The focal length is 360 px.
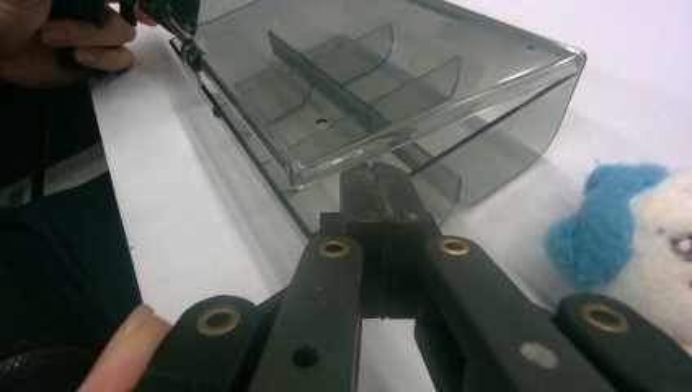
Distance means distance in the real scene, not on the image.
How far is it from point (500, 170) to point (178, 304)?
14.2 cm

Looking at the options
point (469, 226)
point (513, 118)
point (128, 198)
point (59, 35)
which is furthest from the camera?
point (59, 35)

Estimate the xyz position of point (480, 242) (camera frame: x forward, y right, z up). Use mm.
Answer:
(141, 54, -19)

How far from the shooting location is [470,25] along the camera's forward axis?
0.538 ft

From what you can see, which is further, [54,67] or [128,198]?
[54,67]

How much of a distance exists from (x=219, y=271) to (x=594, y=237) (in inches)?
5.50

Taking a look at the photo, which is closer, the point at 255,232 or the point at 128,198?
the point at 255,232

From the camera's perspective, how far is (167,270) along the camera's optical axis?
0.156 metres

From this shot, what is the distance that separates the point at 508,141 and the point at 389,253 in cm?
8.4

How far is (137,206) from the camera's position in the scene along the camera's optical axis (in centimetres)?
18.4

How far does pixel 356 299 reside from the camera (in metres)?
0.059

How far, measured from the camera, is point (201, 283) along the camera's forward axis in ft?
0.488

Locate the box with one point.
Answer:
[392, 80]

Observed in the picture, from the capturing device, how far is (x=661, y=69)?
0.622 ft

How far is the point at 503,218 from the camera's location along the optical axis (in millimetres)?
146

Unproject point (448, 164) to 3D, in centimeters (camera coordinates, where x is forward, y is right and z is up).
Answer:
(10.7, 3.1, 1.0)

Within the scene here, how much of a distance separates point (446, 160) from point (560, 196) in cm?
7.6

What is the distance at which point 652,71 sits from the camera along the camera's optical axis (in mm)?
190
